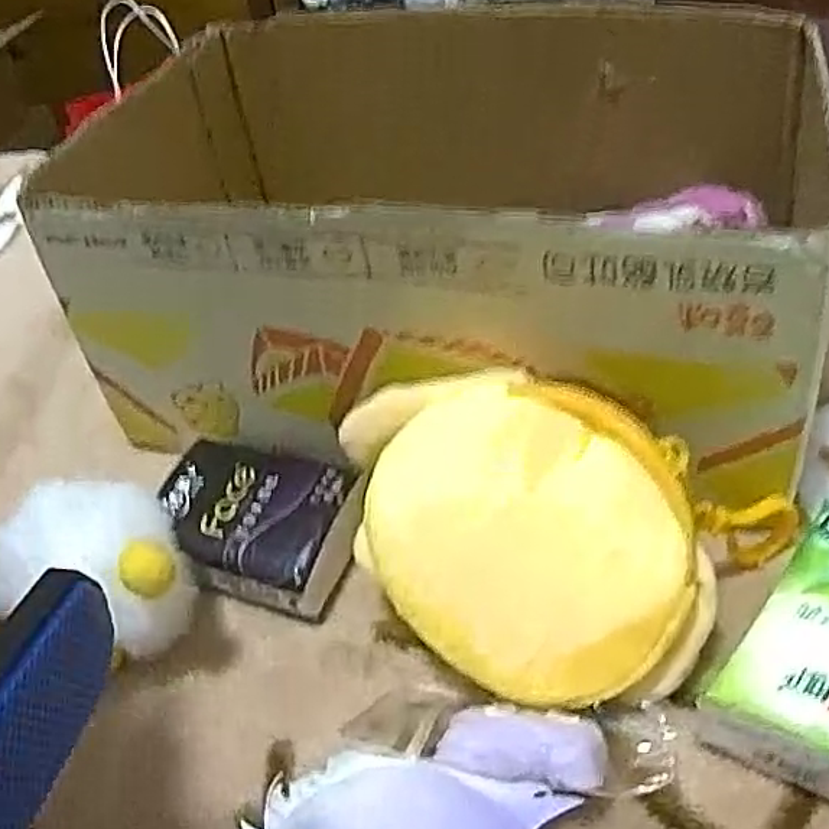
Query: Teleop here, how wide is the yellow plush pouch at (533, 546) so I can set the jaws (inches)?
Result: 3.3 inches
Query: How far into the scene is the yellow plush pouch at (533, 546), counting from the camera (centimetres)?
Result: 20.6 centimetres
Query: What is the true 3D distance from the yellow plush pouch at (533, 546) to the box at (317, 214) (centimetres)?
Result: 9.7 centimetres
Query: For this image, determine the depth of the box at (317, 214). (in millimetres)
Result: 220 millimetres
